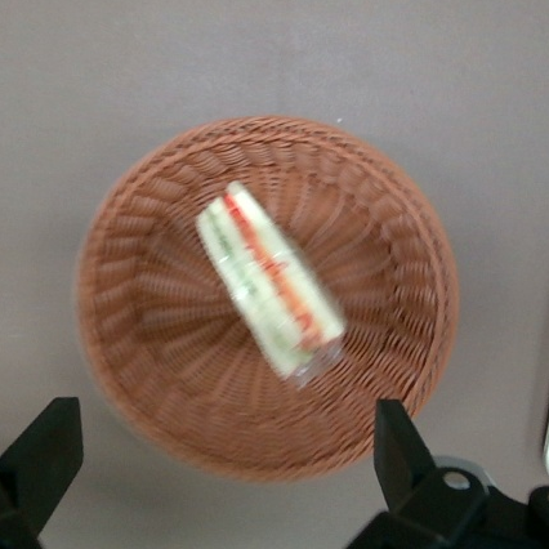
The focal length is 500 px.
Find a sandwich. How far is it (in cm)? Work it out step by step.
Position in the image: (267, 282)
Opposite edges: (236, 306), (300, 261)
Size in pixels = √((300 - 236)² + (306 - 261)²) = 78 px
Physical size ≈ 5.3 cm
Depth = focal length · physical size / size in pixels = 500 · 5.3 / 78 = 34.0 cm
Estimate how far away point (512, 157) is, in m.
0.408
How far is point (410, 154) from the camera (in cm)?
41.0
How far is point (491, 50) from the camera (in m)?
0.393
